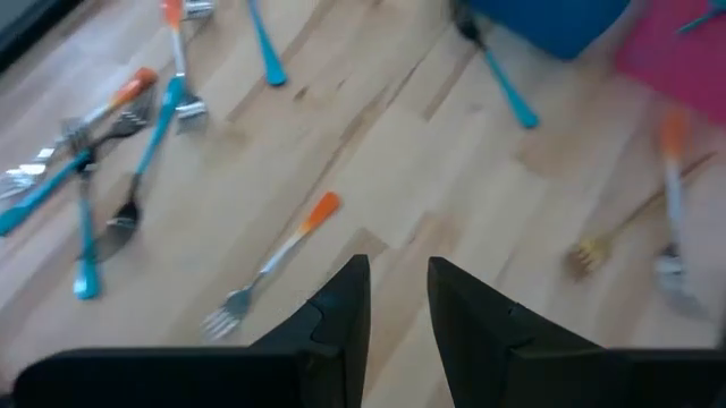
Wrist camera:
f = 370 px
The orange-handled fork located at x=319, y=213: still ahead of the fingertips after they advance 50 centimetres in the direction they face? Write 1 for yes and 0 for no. 0
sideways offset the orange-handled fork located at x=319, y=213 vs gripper The lateral offset of the orange-handled fork located at x=319, y=213 from the gripper fingertips is 5.5 centimetres left.
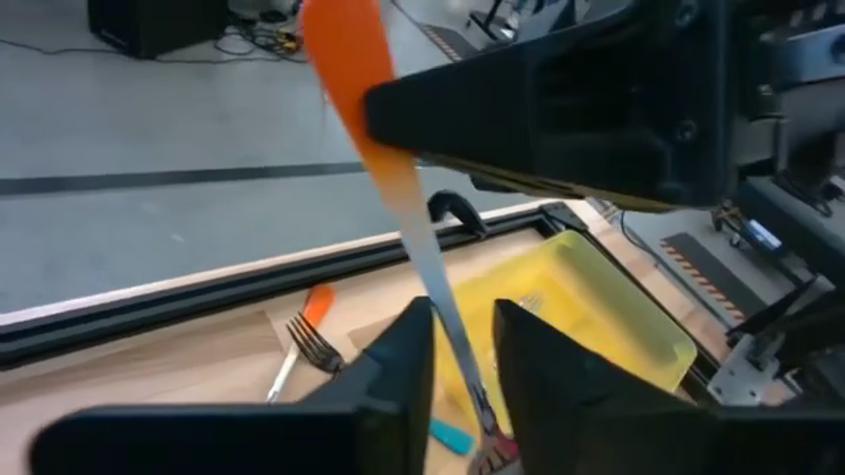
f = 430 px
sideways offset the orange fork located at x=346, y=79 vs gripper The lateral offset of the orange fork located at x=346, y=79 from the gripper fingertips is 2.7 centimetres left.
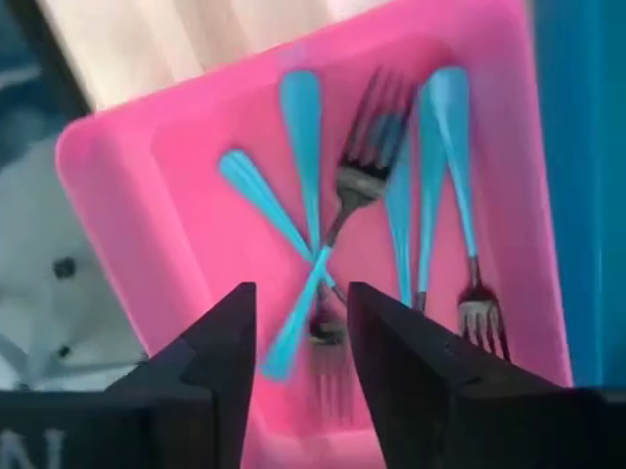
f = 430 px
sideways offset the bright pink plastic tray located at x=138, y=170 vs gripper The lateral offset of the bright pink plastic tray located at x=138, y=170 from the gripper fingertips is 8.8 centimetres left.
